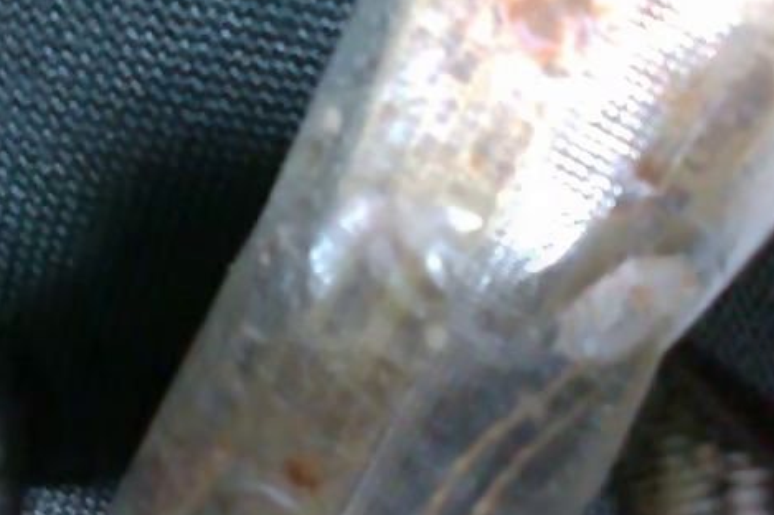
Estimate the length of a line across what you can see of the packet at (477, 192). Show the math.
Physical span ≈ 3.7 cm
Edge pixels: (308, 114), (711, 301)
Span in the image = √((711 − 308)² + (301 − 114)²) = 444 px
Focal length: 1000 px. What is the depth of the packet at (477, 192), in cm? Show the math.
Distance from the camera = focal length × physical span ÷ span in the image = 1000 × 3.7 ÷ 444 = 8.3 cm
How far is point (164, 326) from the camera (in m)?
0.118
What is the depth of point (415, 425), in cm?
8.7
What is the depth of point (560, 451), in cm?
8.7
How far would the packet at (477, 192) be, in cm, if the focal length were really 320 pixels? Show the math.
Distance from the camera = focal length × physical span ÷ span in the image = 320 × 3.7 ÷ 444 = 2.7 cm
